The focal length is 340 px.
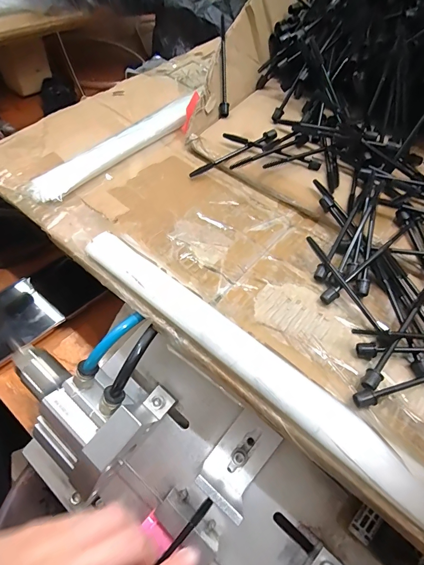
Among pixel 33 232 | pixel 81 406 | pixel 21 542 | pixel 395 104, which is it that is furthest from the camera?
pixel 33 232

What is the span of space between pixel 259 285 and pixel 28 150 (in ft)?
0.88

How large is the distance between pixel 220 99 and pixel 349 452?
1.154 feet

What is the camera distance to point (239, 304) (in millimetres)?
253

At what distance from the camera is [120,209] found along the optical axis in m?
0.30

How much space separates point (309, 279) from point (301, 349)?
0.06 meters

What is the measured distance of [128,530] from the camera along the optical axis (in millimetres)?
190

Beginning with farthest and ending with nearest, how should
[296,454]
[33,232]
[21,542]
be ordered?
[33,232], [296,454], [21,542]

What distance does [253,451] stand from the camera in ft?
0.88

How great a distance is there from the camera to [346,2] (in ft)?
1.13

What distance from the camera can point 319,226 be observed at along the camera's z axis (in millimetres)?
306

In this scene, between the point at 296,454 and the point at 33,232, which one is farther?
the point at 33,232

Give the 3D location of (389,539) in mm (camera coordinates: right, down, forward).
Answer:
(121, 175, 230)

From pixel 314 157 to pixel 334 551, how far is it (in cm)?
32.9

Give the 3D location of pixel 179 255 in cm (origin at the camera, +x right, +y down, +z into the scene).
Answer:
(-2.7, -2.2, 27.6)

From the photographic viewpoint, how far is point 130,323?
0.809 ft

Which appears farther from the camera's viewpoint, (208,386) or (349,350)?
(208,386)

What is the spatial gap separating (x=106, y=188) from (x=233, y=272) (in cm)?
14.7

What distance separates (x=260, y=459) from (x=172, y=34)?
670 mm

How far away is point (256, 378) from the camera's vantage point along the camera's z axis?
0.21 m

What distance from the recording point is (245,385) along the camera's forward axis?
0.22 metres

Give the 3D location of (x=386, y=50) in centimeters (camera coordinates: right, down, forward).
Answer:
(16.4, -21.7, 31.5)

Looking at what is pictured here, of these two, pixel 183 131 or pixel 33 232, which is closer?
pixel 183 131
